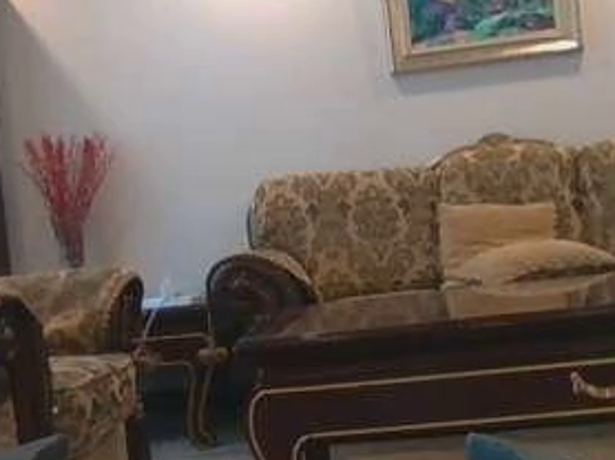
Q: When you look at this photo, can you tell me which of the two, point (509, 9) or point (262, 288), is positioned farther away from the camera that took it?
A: Point (509, 9)
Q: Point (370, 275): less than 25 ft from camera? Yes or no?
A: Yes
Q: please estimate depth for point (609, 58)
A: 12.5 ft
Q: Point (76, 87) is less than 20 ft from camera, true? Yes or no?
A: Yes
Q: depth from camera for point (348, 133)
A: 12.6 ft
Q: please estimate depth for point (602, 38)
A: 12.6 ft
